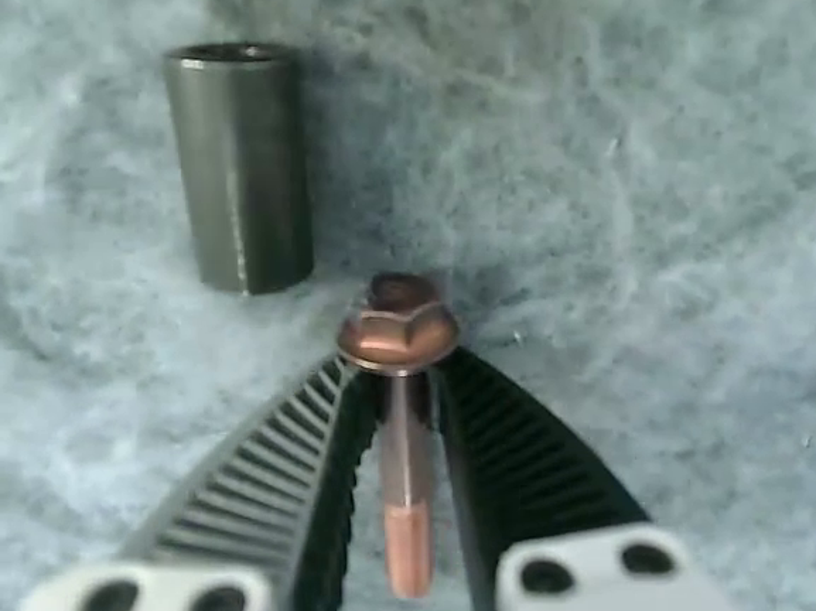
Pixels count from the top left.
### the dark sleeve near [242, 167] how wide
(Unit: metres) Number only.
0.017

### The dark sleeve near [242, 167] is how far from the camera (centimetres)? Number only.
8.5

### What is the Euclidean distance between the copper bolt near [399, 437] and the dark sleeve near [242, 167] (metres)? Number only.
0.056

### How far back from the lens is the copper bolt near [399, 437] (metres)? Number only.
0.116

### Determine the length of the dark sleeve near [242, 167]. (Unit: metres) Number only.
0.034

